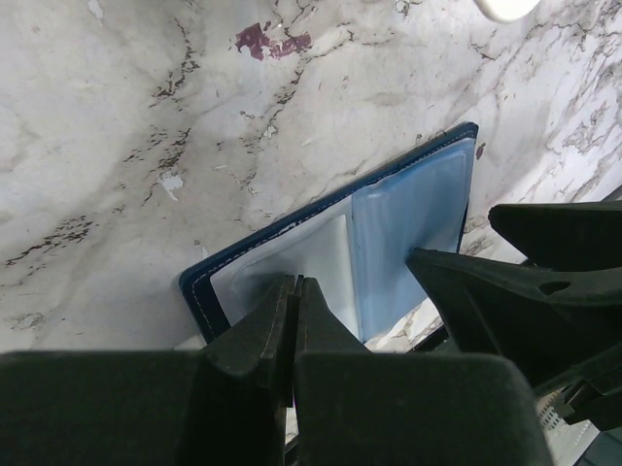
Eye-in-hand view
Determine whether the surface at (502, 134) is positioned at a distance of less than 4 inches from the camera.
No
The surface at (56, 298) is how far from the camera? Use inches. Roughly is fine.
4 inches
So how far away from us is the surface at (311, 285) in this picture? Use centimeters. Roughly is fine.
13 centimeters
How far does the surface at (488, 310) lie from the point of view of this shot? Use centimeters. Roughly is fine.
16 centimeters
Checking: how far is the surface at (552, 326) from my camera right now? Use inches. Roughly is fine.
5 inches
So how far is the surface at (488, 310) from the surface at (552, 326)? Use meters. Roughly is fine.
0.03 meters
